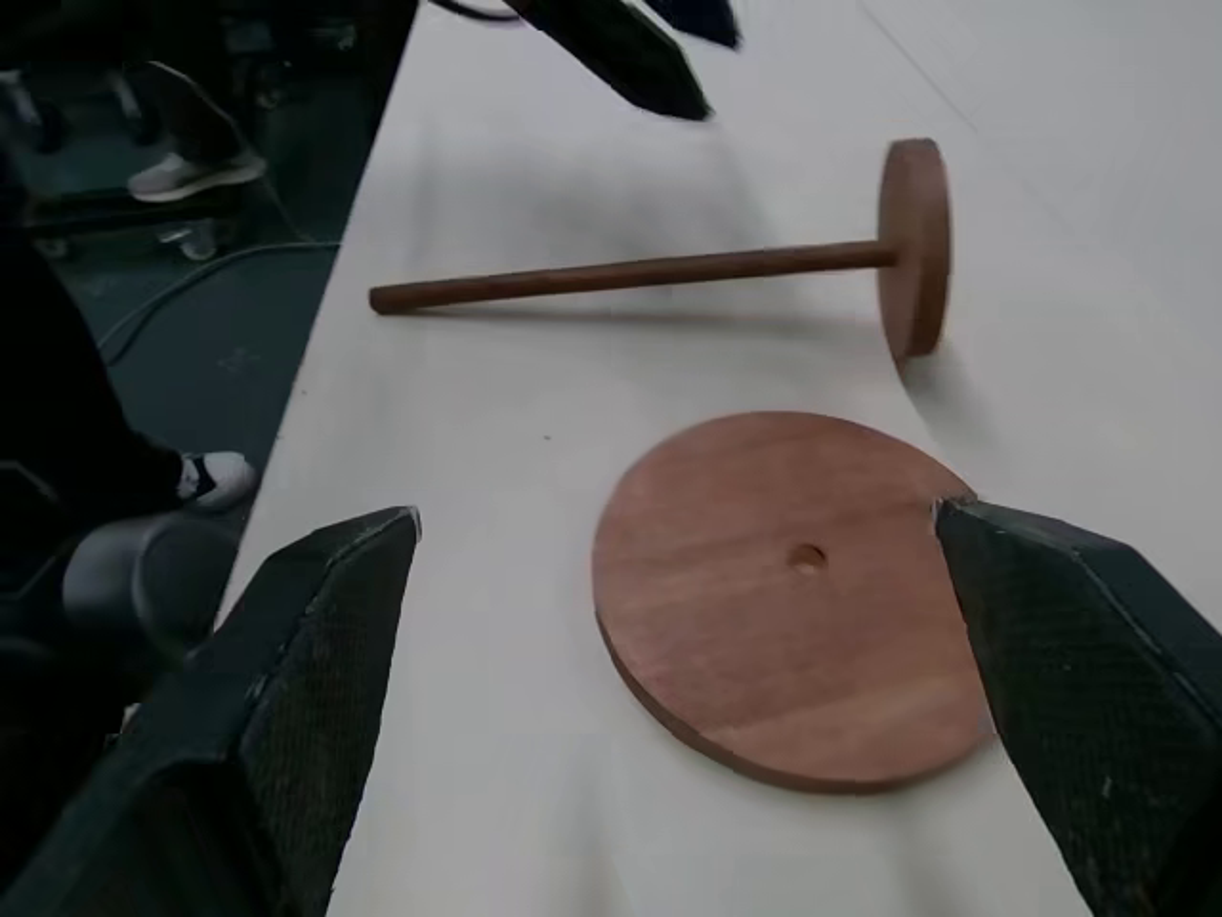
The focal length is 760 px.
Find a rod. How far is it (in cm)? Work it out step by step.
Position in the image: (846, 256)
Edges: (371, 301), (893, 251)
Span in the image = sqrt((893 - 371)^2 + (301 - 251)^2) = 524 px
True span: about 22.7 cm
Depth = focal length * true span / span in the image = 760 * 22.7 / 524 = 32.9 cm
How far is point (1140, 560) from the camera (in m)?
0.072
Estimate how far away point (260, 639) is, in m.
0.065
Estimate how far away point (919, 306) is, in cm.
28.1
